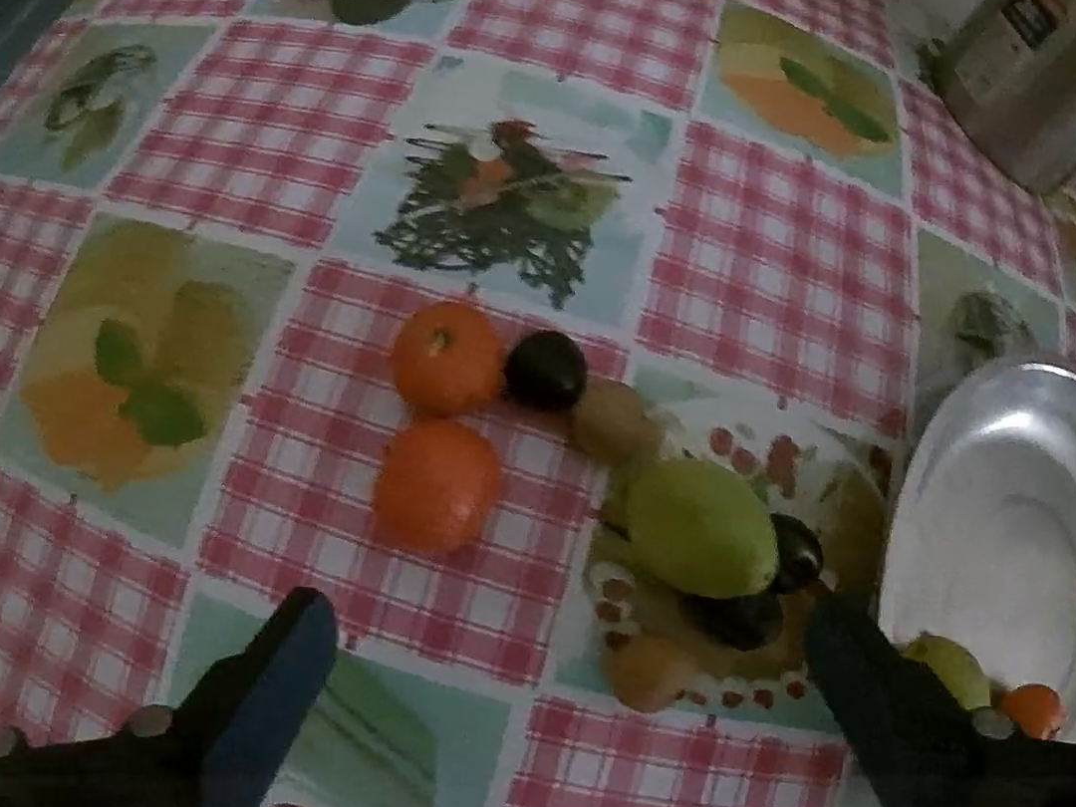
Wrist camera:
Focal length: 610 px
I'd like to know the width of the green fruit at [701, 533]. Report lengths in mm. 41 mm
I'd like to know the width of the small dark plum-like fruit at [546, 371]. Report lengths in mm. 26 mm
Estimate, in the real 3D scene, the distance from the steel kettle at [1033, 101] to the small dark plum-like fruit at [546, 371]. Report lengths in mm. 334 mm
